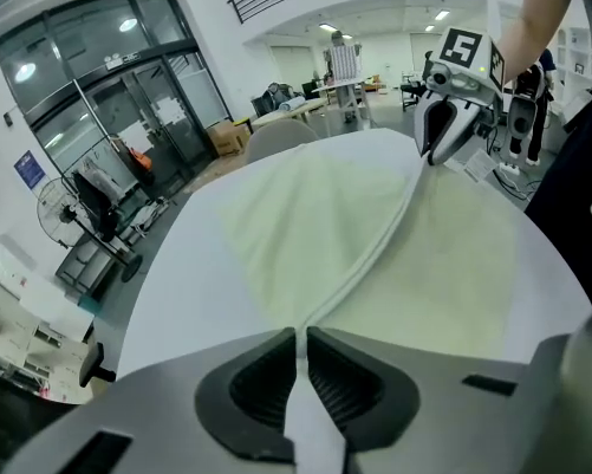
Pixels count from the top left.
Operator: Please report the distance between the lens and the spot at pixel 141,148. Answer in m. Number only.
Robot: 2.22
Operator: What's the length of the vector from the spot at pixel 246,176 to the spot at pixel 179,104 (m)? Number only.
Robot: 3.77
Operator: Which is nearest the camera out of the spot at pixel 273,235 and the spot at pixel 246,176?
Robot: spot at pixel 273,235
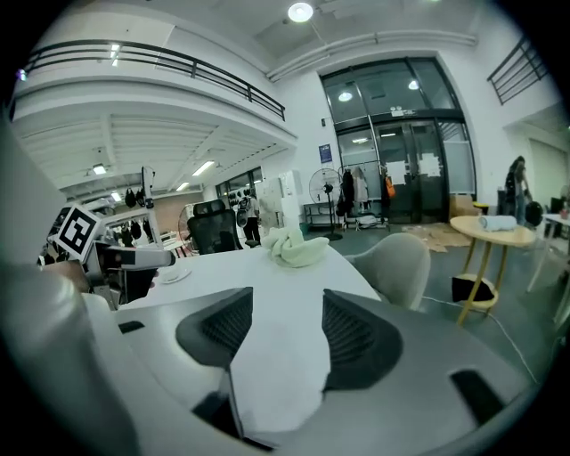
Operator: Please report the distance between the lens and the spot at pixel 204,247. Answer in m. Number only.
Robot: 1.22
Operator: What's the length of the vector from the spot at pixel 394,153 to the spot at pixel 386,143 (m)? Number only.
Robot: 0.29
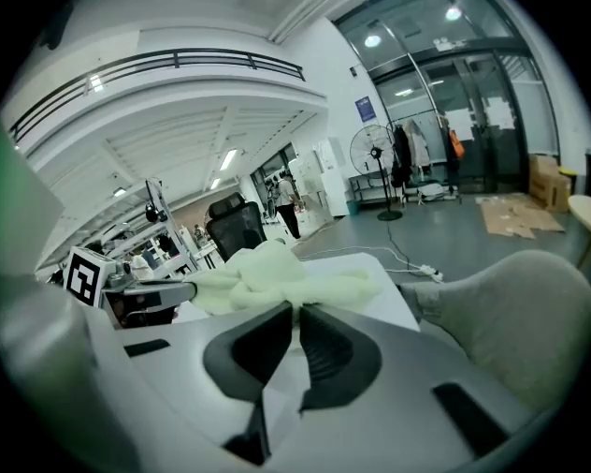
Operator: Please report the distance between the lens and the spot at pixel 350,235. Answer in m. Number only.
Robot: 2.01
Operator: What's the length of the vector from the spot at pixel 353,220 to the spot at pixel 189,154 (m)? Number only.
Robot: 3.72
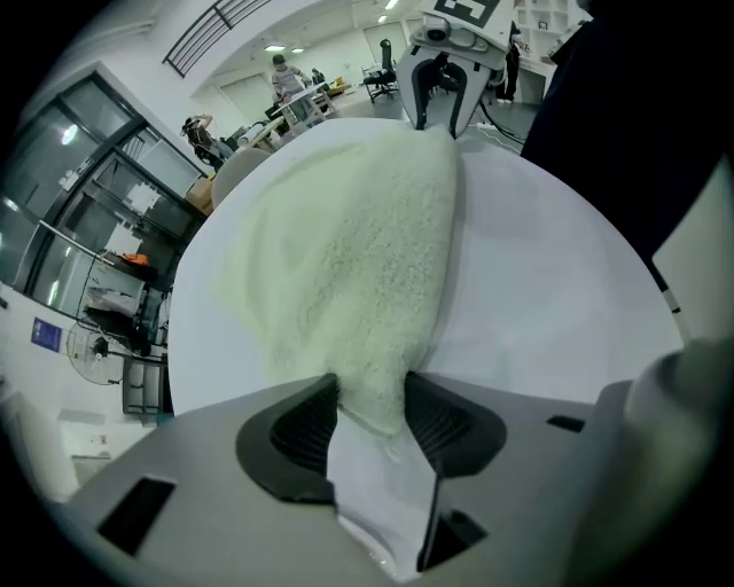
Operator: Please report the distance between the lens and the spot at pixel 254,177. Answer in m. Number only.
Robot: 0.34
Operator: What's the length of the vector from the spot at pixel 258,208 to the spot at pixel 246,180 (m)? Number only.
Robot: 0.31
